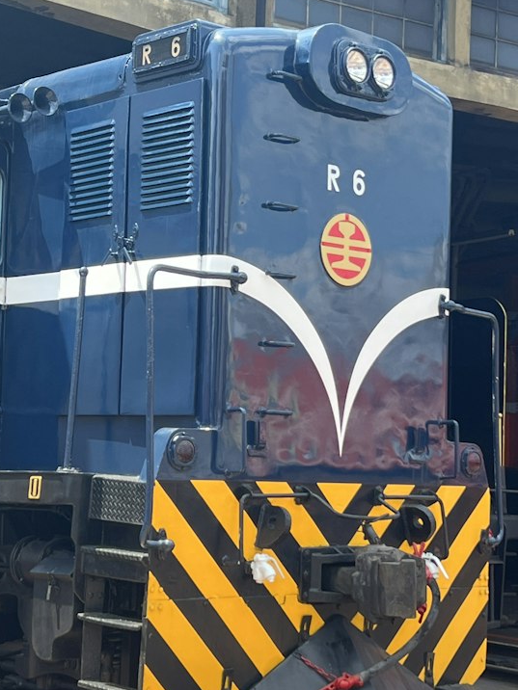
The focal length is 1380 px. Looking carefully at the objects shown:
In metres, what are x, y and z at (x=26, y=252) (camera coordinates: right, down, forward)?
(-1.33, -0.53, 7.86)

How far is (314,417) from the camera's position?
7.13 meters

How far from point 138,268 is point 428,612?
2.35m

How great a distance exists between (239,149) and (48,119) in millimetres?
1452

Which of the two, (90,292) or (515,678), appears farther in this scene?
(515,678)

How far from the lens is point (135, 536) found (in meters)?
6.65

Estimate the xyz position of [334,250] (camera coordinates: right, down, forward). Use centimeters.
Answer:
(40, -50, 729)

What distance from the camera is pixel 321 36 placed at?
7126 millimetres

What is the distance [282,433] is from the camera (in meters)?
6.99

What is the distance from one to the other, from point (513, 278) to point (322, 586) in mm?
13039

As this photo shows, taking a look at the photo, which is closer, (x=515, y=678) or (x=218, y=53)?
(x=218, y=53)

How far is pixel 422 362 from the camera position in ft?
25.4

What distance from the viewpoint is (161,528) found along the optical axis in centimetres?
631

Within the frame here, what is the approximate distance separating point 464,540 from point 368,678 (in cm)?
133

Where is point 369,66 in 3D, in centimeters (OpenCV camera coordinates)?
(59, -148, 732)

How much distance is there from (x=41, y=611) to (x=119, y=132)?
2.55 m

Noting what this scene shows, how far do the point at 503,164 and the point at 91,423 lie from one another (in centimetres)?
982

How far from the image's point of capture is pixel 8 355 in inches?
313

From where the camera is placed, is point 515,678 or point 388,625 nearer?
point 388,625

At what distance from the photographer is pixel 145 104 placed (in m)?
7.26

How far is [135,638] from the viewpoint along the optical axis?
262 inches
